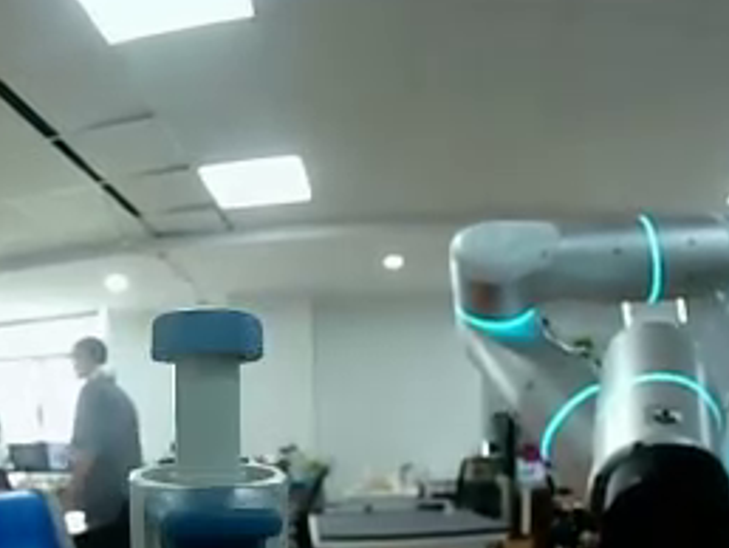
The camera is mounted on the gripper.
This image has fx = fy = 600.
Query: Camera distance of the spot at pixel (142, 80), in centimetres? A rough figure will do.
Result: 246
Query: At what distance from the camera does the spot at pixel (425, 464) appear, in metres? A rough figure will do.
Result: 5.36
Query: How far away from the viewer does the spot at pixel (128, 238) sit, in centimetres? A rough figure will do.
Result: 418
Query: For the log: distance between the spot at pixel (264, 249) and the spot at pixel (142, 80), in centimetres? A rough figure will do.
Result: 224
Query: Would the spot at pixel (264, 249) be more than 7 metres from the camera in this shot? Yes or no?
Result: no
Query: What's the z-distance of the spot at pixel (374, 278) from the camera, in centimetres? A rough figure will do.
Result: 549
